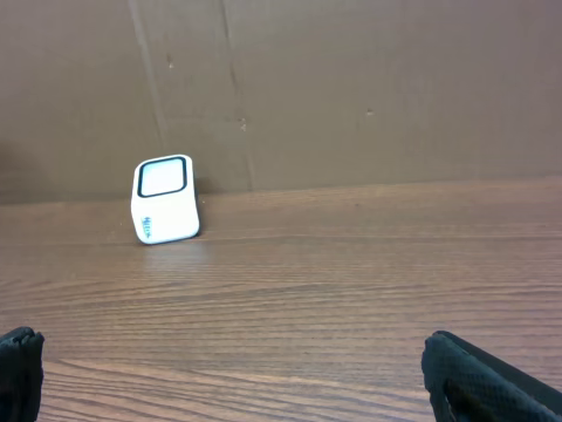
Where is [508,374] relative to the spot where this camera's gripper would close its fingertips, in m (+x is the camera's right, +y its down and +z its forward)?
(0.053, -0.003, -0.018)

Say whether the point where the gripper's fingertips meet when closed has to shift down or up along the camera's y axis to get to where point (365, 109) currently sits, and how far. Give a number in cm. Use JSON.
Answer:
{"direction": "up", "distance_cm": 18.3}

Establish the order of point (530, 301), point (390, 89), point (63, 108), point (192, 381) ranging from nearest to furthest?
point (192, 381) → point (530, 301) → point (390, 89) → point (63, 108)

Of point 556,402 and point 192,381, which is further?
point 192,381

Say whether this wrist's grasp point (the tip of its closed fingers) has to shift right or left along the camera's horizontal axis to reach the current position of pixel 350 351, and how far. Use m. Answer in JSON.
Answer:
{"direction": "right", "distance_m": 0.067}

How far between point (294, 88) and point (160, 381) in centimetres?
43.3

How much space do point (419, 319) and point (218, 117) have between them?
16.50 inches

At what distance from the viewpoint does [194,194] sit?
0.53 metres

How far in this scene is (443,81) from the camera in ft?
1.77

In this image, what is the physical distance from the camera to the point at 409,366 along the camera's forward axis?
306 millimetres

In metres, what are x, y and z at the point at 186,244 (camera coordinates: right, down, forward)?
(-0.130, 0.046, 0.513)

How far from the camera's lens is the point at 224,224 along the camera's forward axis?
55.2cm

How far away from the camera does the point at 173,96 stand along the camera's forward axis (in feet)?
1.97

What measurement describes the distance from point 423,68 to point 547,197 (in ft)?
0.76

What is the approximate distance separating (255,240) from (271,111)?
0.21 m

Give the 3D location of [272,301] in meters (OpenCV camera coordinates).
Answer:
(-0.010, 0.093, 0.391)

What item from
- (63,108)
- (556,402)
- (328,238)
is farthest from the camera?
(63,108)

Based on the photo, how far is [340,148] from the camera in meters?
0.60

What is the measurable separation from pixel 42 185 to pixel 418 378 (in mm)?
741

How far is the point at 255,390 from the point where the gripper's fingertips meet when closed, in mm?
230

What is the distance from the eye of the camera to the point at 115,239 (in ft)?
1.79

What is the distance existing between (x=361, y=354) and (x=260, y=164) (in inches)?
14.97

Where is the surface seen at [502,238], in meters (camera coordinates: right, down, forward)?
(0.246, 0.031, 0.449)

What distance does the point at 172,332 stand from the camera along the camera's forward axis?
14.28 inches

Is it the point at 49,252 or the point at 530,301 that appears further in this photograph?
the point at 49,252

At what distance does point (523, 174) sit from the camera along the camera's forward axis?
1.907 feet

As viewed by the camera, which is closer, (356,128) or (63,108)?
(356,128)
